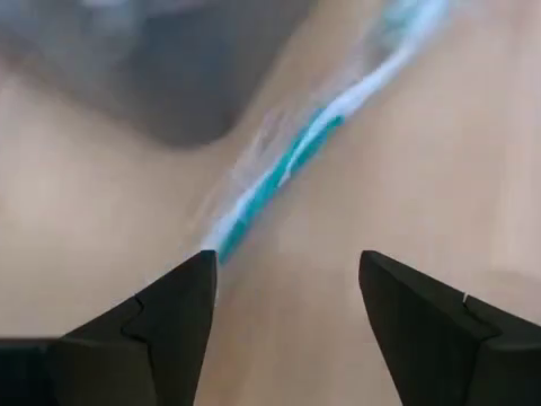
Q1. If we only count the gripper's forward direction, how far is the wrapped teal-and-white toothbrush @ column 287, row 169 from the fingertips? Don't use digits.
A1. three centimetres

